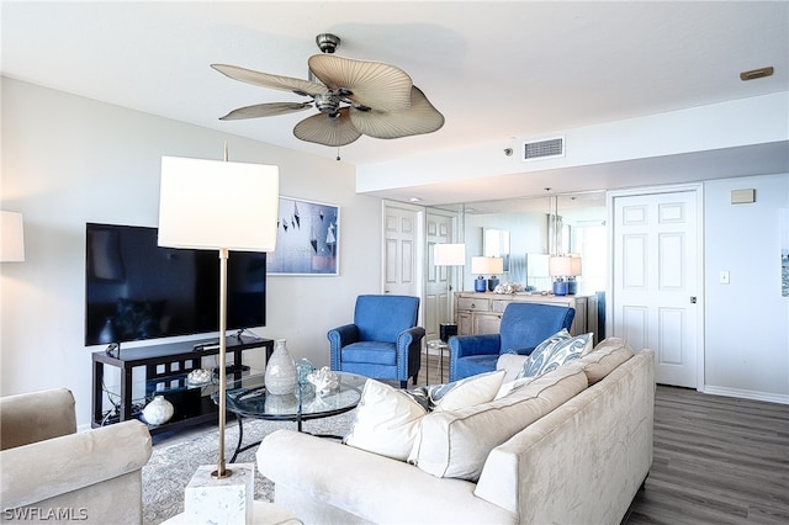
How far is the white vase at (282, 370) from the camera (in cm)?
266.6
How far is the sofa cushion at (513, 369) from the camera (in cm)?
301.4
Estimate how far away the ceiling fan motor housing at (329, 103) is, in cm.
220.0
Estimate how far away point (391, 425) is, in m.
1.46
